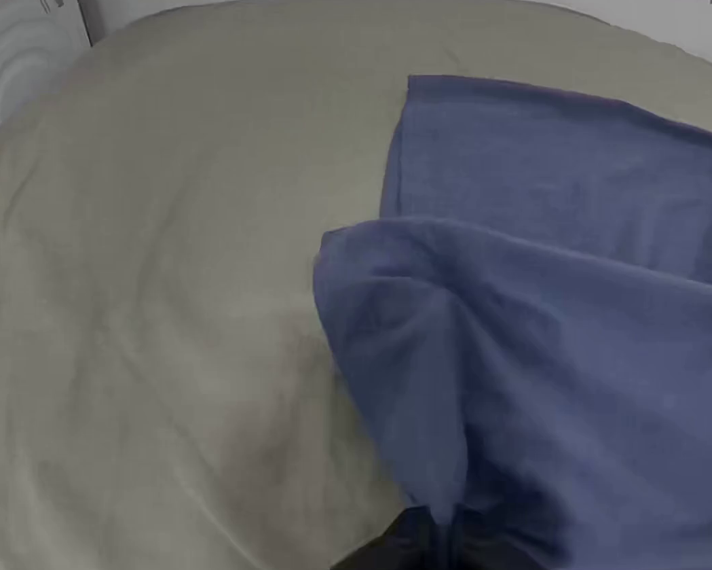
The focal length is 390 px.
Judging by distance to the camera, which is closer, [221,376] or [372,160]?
[221,376]

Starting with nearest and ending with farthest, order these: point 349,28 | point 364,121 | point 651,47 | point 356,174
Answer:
point 356,174 → point 364,121 → point 349,28 → point 651,47

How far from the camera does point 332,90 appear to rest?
28.5cm

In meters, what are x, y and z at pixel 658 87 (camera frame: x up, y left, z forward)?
(0.270, -0.347, 0.340)

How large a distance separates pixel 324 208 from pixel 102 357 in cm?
12.7

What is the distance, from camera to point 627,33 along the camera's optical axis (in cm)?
58.5

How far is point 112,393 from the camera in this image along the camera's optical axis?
0.472 feet

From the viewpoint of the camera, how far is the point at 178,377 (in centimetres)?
14.8

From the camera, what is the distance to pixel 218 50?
0.41 metres

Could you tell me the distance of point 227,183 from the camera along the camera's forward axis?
21.6cm

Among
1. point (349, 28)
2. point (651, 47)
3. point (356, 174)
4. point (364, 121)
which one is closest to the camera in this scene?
point (356, 174)

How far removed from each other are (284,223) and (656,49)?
824 millimetres

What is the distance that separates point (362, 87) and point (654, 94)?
0.33 meters

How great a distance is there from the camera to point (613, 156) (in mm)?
218

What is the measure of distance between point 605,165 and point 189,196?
0.852 feet

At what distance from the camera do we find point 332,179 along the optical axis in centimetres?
20.8

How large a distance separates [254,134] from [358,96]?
0.269ft

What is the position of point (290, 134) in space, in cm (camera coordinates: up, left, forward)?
(9.9, 4.5, 24.3)

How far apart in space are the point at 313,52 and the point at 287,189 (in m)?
0.24

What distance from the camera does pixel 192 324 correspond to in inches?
6.36

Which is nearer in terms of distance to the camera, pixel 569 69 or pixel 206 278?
pixel 206 278

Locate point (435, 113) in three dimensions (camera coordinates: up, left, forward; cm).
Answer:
(12.0, -4.9, 25.0)
